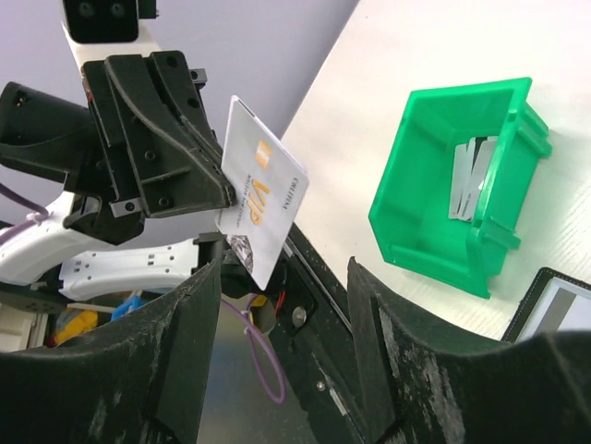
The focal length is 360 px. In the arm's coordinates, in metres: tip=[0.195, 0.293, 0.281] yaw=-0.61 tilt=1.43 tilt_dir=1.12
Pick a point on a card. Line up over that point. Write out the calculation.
Card: at (270, 180)
Going straight down, the gripper lands at: (529, 340)
Gap right in the picture ≈ 0.008 m (measured parallel to the ground, though from here the point appears left of the landing spot)
Gap up in the picture ≈ 0.035 m
Picture right, in the arm's axes = (cos(yaw), sin(yaw)) = (cos(-0.61), sin(-0.61)) = (0.820, -0.573)
Picture up, in the arm's axes = (-sin(yaw), cos(yaw)) = (0.573, 0.820)
Move = gap right * picture right + gap up * picture up = 0.008 * (0.820, -0.573) + 0.035 * (0.573, 0.820) = (0.027, 0.024) m
Goal = tip + move = (0.195, 0.293) + (0.027, 0.024) = (0.222, 0.317) m
Length of the move = sqrt(0.027^2 + 0.024^2) = 0.036 m
Lined up to begin with (within 0.02 m)? 0.036 >= 0.02, so no
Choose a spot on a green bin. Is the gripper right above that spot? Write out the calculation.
Green bin: at (458, 253)
Going straight down, the gripper lands at: (529, 340)
Gap right in the picture ≈ -0.041 m
Gap up in the picture ≈ 0.092 m
Picture right, in the arm's axes = (cos(yaw), sin(yaw)) = (cos(-0.61), sin(-0.61)) = (0.820, -0.573)
Picture up, in the arm's axes = (-sin(yaw), cos(yaw)) = (0.573, 0.820)
Move = gap right * picture right + gap up * picture up = -0.041 * (0.820, -0.573) + 0.092 * (0.573, 0.820) = (0.019, 0.099) m
Goal = tip + move = (0.195, 0.293) + (0.019, 0.099) = (0.214, 0.392) m
Length of the move = sqrt(0.019^2 + 0.099^2) = 0.101 m
Lined up (within 0.02 m)? 0.101 >= 0.02, so no
